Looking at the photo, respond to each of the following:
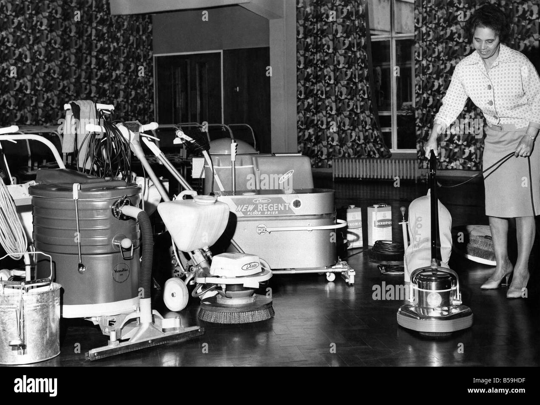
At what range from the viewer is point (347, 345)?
280cm

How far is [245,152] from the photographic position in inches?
190

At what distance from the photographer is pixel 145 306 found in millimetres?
2802

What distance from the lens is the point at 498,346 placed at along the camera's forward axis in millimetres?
2764

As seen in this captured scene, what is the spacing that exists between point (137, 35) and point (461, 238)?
9.13 metres

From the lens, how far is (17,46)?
9.75 meters

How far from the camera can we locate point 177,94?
42.2 ft

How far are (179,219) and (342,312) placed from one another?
972 mm

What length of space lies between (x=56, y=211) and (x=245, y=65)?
9.60 metres

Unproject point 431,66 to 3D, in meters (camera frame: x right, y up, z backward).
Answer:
(2.55, 2.14, -10.41)

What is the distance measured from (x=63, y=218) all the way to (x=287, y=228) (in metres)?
1.47

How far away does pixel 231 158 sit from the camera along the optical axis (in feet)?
14.3

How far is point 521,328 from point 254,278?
1.25 meters

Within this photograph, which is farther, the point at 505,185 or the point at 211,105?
the point at 211,105

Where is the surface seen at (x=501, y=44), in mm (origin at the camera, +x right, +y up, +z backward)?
(1216, 833, -3470)

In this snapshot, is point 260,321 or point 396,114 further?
point 396,114

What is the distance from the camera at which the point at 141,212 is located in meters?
2.81

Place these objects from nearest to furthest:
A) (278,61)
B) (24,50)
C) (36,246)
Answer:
(36,246)
(24,50)
(278,61)

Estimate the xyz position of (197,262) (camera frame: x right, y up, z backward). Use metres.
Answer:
(-0.37, -0.31, -3.40)

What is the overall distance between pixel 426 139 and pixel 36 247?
8423 millimetres

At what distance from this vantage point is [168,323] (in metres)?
2.92
